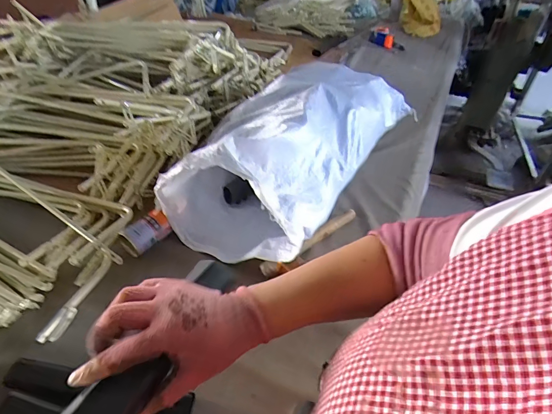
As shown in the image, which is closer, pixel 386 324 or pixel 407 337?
pixel 407 337

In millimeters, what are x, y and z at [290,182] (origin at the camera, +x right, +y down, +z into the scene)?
(30, -51, 719)

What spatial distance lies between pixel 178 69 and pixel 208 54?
4.12 inches

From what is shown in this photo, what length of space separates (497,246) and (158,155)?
2.766ft

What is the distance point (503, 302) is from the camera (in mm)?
210

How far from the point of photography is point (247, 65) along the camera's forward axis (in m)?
1.109

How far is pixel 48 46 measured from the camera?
1177mm

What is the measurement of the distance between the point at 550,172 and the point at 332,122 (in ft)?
6.649

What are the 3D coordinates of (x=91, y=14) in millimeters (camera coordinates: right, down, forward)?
(-793, -828, 1494)

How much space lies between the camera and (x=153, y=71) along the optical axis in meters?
1.112

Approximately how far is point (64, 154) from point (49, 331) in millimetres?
538

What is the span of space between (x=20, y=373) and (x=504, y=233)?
755mm

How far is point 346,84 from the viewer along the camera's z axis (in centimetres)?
92.5

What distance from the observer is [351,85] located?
93.6 cm

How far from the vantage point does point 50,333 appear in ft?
2.149

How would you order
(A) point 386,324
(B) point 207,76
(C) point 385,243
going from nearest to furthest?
(A) point 386,324
(C) point 385,243
(B) point 207,76

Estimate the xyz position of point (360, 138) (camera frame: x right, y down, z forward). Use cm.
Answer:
(21.6, -17.6, 88.9)

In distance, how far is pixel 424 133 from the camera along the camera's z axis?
120.9cm

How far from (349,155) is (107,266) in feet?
1.942

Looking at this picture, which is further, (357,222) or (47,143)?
(47,143)

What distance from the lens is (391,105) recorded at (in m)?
1.023

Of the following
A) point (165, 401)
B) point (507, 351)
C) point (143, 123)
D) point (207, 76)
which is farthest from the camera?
point (207, 76)

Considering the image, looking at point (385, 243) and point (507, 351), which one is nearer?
point (507, 351)
